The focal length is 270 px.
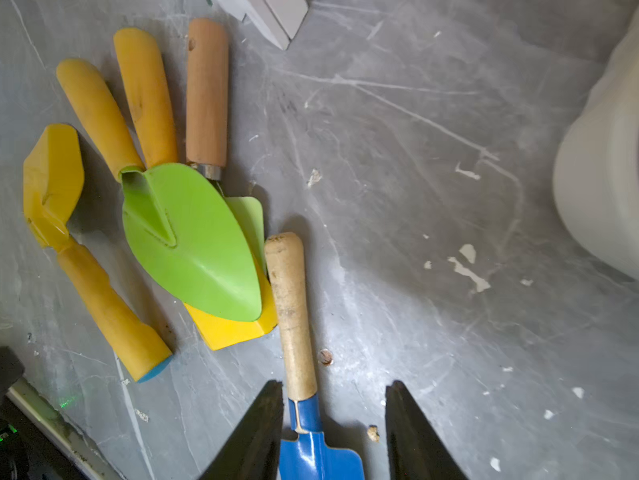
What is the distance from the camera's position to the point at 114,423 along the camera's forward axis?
0.761 feet

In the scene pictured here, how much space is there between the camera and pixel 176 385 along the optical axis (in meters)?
0.209

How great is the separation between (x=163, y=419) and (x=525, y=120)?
0.304 m

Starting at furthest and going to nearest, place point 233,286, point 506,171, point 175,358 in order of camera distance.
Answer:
point 175,358 > point 233,286 > point 506,171

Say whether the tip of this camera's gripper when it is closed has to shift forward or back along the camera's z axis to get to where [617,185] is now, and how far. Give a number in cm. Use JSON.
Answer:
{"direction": "back", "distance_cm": 2.4}

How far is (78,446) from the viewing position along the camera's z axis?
247 millimetres

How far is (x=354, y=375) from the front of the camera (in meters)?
0.166

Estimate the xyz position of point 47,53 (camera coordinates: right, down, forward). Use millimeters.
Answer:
(-223, -143, 230)

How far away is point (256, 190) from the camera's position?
0.589 ft

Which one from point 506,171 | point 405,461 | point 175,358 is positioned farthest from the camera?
point 175,358

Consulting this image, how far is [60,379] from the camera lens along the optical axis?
0.818 ft

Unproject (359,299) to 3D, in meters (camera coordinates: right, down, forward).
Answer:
(0.024, 0.034, 0.162)

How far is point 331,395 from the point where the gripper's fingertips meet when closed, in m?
0.088

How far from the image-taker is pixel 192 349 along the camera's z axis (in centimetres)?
20.3

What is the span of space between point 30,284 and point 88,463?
15.7 cm

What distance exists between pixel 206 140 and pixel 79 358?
0.220 meters

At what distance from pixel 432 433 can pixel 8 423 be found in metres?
0.382

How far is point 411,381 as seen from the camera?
6.11 inches

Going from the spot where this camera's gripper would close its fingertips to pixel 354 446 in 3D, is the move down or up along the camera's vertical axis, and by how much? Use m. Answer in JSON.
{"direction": "down", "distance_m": 0.070}

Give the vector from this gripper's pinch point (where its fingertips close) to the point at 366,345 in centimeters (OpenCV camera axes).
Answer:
(2.5, 0.8, 6.8)

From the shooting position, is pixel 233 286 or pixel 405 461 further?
pixel 233 286

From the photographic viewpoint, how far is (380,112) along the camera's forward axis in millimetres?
152

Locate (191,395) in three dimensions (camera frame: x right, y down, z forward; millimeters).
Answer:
(-96, 109, 205)

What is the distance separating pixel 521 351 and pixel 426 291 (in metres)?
0.054

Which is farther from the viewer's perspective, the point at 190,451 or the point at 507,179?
the point at 190,451

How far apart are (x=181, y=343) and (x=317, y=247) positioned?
0.419ft

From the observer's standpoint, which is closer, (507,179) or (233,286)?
(507,179)
